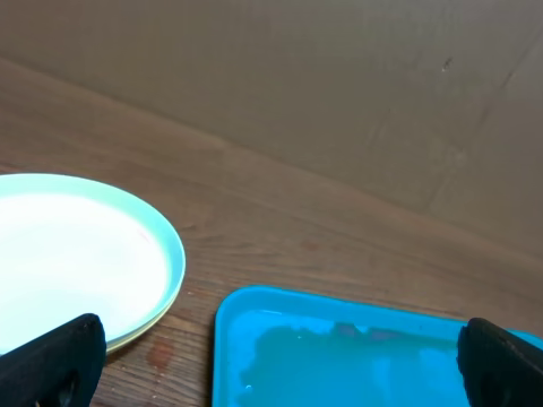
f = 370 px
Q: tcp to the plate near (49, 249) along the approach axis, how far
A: about 17 cm
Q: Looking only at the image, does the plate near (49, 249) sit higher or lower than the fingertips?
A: higher
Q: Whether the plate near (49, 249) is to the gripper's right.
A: no
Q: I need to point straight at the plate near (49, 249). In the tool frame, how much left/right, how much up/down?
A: left 19 cm, down 9 cm
